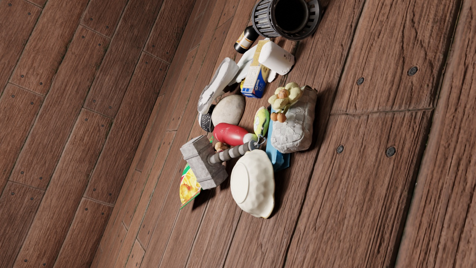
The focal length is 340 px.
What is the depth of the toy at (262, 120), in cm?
108.1
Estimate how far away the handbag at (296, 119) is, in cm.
86.8
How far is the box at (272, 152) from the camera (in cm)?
97.3
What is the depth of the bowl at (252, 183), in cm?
94.1
